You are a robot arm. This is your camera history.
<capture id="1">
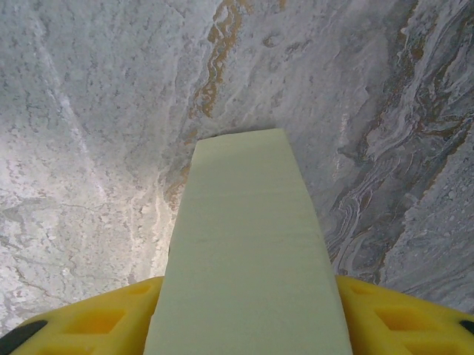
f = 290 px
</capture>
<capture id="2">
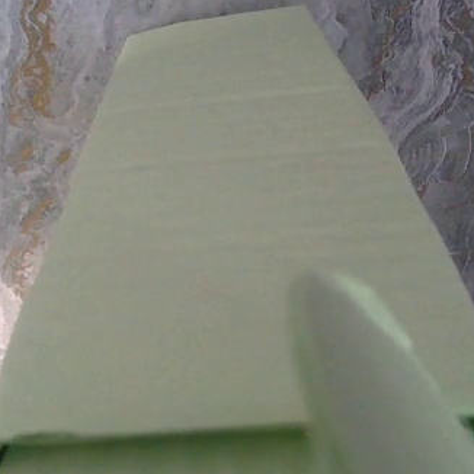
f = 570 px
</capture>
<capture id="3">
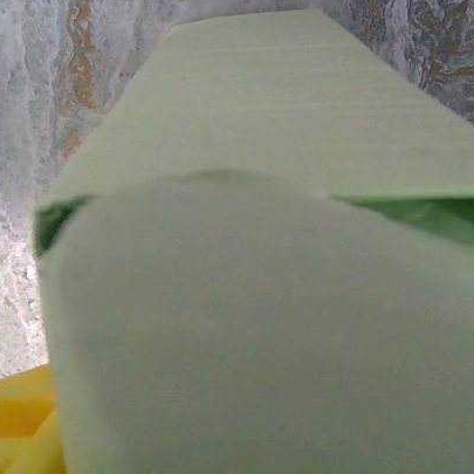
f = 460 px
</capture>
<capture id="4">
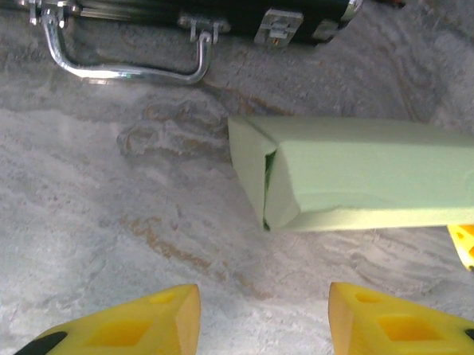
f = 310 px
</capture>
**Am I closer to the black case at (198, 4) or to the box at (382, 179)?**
box

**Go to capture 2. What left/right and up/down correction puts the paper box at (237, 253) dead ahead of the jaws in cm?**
right: 0.2, up: 3.7

